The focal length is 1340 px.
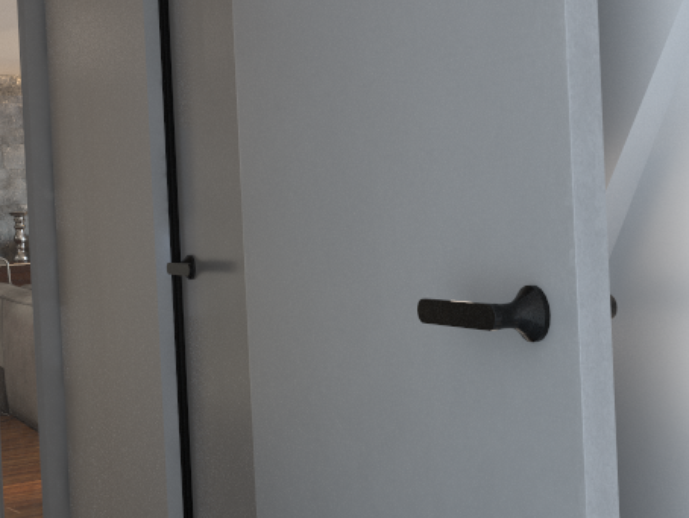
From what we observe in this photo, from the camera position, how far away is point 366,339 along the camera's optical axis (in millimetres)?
1779

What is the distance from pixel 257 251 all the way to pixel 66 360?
225 centimetres

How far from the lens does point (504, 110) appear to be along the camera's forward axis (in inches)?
56.3

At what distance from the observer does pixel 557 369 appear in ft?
4.49

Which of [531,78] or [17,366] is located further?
[17,366]

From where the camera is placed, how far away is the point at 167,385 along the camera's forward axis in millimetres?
3290

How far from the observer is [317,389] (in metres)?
1.94

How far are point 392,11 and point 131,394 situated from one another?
209 centimetres

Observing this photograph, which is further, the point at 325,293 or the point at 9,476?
the point at 9,476

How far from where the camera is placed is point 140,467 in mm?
3502

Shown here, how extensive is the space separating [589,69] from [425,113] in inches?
11.9

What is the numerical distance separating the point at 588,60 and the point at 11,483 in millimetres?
3277

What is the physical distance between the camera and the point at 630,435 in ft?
5.10

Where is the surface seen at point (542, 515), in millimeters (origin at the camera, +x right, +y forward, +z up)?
(210, 1410, -271)

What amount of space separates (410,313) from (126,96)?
1942mm

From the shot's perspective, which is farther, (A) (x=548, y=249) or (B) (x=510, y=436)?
(B) (x=510, y=436)

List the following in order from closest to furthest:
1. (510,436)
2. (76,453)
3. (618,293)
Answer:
(510,436)
(618,293)
(76,453)

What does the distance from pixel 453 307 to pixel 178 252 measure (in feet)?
6.22

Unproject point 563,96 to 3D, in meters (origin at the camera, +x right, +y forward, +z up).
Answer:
(0.22, 1.33, 0.16)

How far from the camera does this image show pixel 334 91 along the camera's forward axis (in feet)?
5.99

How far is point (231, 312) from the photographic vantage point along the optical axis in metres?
2.96

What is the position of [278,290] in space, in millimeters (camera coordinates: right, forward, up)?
(-100, 2052, -48)

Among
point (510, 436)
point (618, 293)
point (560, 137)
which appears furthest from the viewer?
point (618, 293)
